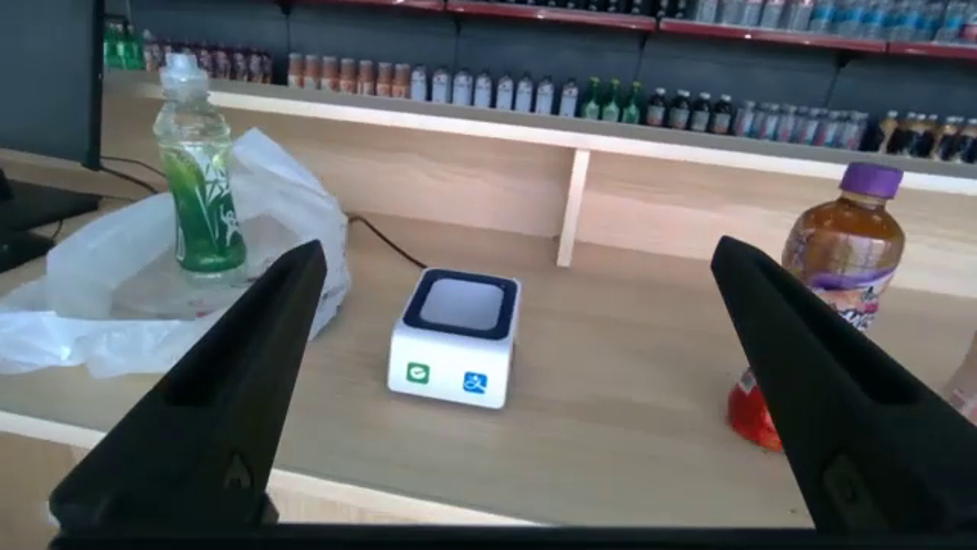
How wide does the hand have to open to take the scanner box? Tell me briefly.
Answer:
Approximately 9cm.
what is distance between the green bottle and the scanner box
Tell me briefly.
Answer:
Close to 29cm.
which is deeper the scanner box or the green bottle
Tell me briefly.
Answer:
The green bottle is deeper.
